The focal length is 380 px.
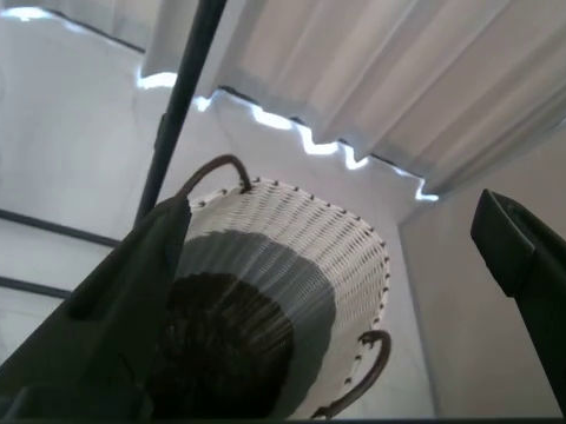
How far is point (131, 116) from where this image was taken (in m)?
1.10

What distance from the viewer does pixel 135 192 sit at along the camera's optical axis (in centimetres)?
99.0

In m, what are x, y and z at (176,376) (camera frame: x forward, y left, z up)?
(0.751, 0.207, -0.319)

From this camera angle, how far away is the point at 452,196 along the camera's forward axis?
1.26 meters

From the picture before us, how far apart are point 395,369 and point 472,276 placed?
347 mm

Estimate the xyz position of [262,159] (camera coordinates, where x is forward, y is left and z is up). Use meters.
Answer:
(1.239, 0.067, 0.169)

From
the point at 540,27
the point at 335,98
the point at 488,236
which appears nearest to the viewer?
the point at 488,236

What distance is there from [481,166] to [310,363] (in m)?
1.09

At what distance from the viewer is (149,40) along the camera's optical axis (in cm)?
115.7

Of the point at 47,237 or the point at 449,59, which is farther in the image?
the point at 449,59

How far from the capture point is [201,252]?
72.0cm

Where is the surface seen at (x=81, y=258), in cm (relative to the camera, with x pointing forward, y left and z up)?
(85.0, 43.6, -10.1)

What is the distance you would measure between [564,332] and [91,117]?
1142 mm

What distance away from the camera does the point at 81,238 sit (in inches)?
34.28

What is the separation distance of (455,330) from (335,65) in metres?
0.87

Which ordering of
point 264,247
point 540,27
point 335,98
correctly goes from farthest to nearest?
point 335,98 > point 540,27 > point 264,247

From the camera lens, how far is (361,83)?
1.20 meters

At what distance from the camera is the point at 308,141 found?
4.498 feet

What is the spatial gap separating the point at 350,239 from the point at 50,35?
1.05 meters

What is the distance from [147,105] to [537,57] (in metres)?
1.15

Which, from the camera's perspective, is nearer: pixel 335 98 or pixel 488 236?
pixel 488 236

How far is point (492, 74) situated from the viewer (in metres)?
1.14

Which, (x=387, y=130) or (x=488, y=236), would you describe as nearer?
(x=488, y=236)
